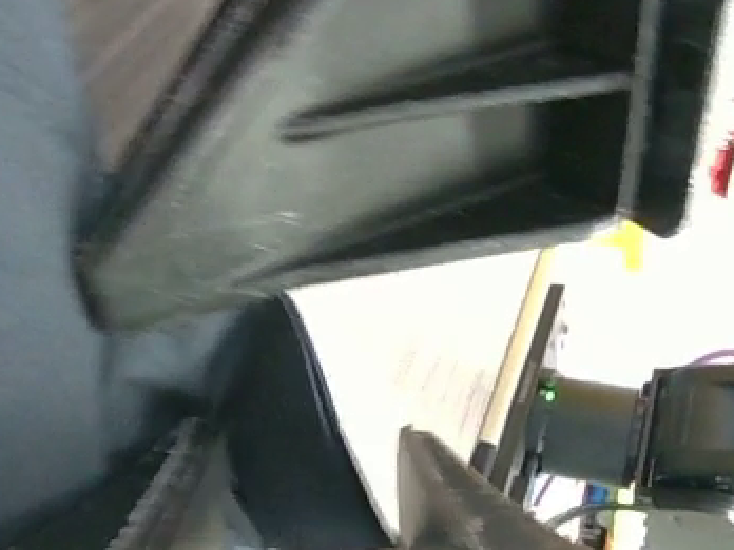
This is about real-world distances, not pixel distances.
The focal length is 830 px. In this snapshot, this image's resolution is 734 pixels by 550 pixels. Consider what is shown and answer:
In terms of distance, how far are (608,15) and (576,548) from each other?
0.07 meters

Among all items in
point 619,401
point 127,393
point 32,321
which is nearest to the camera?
point 32,321

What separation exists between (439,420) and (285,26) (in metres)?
0.26

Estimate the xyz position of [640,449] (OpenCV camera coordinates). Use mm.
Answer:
(155, 100, 474)

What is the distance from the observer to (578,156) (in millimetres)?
132

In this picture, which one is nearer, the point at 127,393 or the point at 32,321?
the point at 32,321

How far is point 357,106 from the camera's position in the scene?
4.60 inches

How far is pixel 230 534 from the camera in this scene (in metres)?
0.17

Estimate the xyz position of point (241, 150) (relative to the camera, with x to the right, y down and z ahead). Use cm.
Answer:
(-1.7, -1.7, 11.3)

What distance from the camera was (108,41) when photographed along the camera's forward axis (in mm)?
125

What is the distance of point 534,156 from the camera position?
137 millimetres

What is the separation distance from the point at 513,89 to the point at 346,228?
0.103ft

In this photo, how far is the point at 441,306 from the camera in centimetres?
31.8

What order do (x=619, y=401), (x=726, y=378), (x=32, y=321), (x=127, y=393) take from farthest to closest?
(x=619, y=401), (x=726, y=378), (x=127, y=393), (x=32, y=321)

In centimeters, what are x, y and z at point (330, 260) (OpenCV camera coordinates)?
(-0.6, -0.2, 12.7)

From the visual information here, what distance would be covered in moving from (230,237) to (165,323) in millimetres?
17

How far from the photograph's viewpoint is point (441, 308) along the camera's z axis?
0.32m

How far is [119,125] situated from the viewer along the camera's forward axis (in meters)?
0.13

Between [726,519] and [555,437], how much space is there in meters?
0.10

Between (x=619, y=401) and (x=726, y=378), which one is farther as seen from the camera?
(x=619, y=401)

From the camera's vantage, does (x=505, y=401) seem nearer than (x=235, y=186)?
No

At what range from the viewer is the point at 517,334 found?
475 mm
